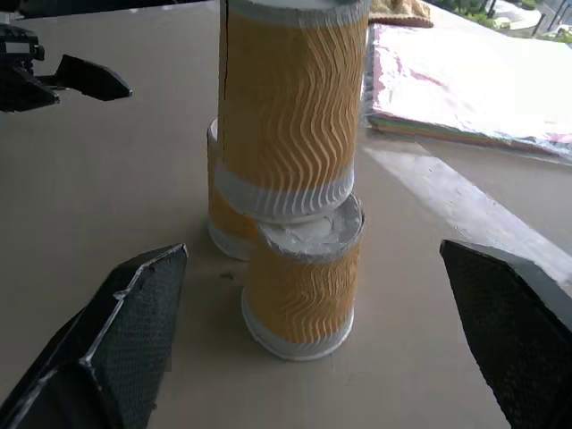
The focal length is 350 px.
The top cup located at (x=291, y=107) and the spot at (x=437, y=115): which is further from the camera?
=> It's the spot at (x=437, y=115).
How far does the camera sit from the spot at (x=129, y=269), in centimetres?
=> The spot at (x=129, y=269) sits about 7.6 cm away.
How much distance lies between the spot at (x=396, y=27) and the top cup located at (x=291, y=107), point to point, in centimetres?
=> Roughly 46.8 cm.
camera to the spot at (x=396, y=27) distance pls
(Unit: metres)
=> Looks like 0.501 m.
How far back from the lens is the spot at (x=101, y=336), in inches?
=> It's roughly 2.3 in from the lens.
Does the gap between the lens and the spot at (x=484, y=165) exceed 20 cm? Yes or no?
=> Yes
